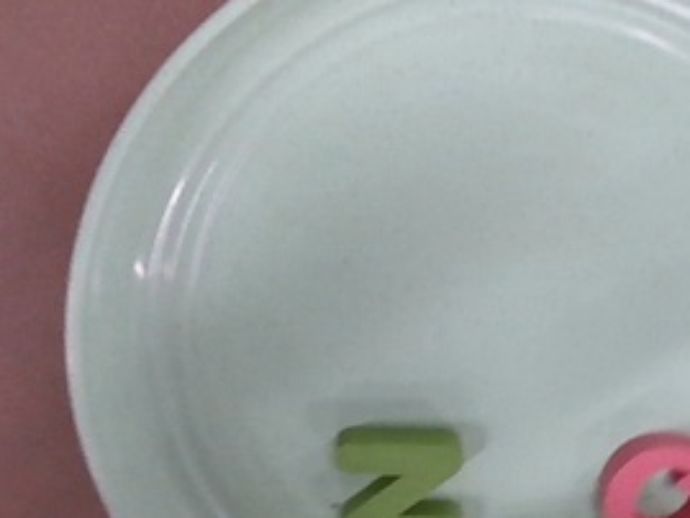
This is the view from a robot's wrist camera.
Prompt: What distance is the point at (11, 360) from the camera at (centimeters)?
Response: 25.3

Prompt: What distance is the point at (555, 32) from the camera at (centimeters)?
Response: 21.6

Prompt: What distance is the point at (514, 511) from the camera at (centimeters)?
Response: 24.8

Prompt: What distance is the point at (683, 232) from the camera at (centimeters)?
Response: 22.6

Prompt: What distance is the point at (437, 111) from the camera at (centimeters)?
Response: 22.4

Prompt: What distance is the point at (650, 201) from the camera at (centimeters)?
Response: 22.5

